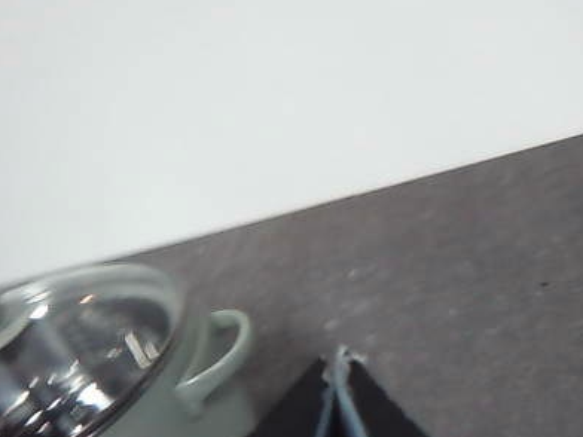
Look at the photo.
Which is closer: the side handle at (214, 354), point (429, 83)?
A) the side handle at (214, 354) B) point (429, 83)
A

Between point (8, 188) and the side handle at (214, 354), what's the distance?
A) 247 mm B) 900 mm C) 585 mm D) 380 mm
C

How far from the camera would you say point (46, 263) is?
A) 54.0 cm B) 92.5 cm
B

